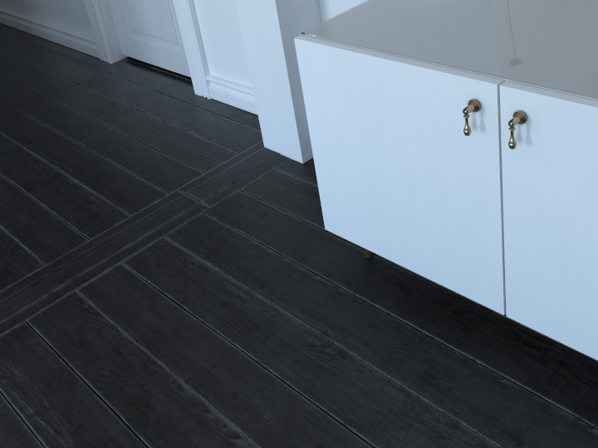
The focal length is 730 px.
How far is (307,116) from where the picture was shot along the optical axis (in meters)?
1.98

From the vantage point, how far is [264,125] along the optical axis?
111 inches

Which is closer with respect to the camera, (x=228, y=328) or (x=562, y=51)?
(x=228, y=328)

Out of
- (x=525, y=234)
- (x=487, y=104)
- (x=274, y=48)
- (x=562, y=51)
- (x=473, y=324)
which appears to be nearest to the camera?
(x=487, y=104)

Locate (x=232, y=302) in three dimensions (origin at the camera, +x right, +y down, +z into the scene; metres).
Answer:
(-0.19, 0.23, 2.18)

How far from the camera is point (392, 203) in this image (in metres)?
1.90

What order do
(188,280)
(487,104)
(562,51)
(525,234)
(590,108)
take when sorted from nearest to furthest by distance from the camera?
(590,108) < (487,104) < (525,234) < (188,280) < (562,51)

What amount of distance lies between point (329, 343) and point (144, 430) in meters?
0.51

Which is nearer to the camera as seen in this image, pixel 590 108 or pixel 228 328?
pixel 590 108

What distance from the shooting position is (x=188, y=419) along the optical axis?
6.07 feet

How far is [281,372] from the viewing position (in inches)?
76.1

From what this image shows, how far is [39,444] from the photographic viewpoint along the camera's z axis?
1854mm

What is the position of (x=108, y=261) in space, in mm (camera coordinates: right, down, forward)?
(-629, 124, 2429)

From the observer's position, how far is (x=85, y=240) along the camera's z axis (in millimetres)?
2557

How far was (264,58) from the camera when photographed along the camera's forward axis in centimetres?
260

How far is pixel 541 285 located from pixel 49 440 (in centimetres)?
123

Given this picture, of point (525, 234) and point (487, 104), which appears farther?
point (525, 234)

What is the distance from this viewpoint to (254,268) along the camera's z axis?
7.52ft

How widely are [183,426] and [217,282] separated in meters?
0.53

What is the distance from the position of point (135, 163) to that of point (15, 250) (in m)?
0.62

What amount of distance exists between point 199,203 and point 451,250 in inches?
43.2

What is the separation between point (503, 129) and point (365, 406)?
29.0 inches

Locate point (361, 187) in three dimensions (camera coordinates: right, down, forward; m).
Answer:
(0.17, -0.10, 1.96)
